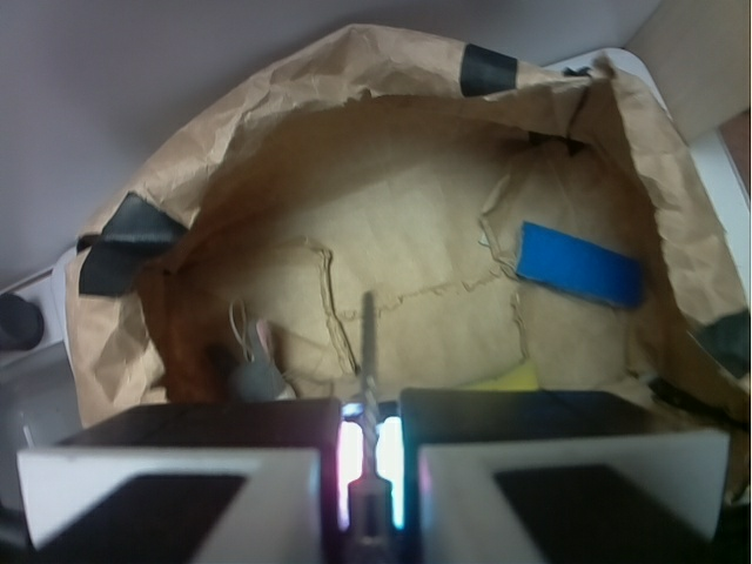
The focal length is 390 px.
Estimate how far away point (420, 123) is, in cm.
21.6
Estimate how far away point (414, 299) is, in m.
0.232
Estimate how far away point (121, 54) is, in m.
0.140
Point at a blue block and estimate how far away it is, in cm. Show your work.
Location: (559, 261)
Edge pixels: (521, 248), (640, 287)
Apparent span = √((640 - 521)² + (287 - 248)²) = 125 px
Actual span ≈ 6.7 cm
Distance from the camera = focal length · actual span / apparent span = 390 · 6.7 / 125 = 20.9 cm
